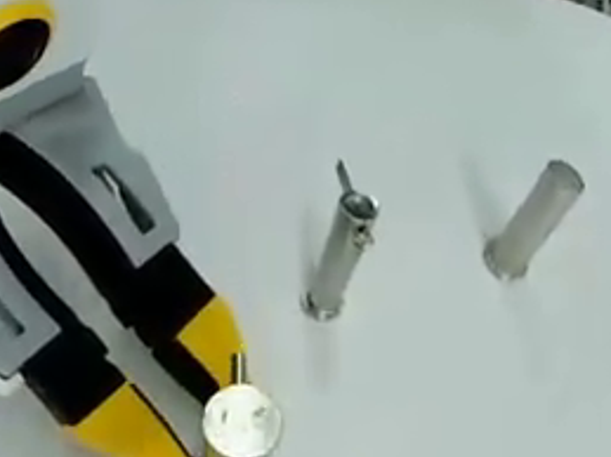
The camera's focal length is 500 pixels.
- the spot at pixel x=359, y=97 camera depth: 0.31 m
- true distance the spot at pixel x=194, y=446 to the spot at pixel x=359, y=97: 0.23 m
- the spot at pixel x=406, y=8/the spot at pixel x=284, y=446 farther from lens: the spot at pixel x=406, y=8
- the spot at pixel x=503, y=85 farther than the spot at pixel x=501, y=427 by: 0.17 m
